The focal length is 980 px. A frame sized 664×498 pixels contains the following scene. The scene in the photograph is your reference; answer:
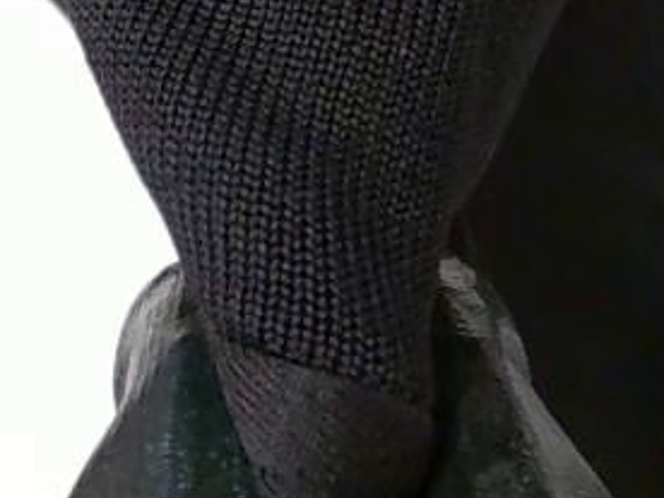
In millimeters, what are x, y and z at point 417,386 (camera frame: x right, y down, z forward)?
(5, 9, 63)

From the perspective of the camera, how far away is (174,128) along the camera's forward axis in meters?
0.06

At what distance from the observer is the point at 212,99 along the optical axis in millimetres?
63

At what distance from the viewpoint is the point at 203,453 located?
59 millimetres

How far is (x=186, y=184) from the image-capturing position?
0.209ft

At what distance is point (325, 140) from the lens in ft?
0.20

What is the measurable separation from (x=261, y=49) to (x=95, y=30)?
0.041 ft

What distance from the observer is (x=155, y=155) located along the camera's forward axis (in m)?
0.07

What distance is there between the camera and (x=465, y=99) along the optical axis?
0.07 m

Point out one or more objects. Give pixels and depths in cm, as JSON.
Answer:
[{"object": "knit fabric", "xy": [297, 22], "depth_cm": 6.4}]

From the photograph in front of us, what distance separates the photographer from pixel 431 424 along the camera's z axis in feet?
0.21

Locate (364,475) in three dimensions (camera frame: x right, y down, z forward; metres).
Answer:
(0.002, 0.014, 0.059)
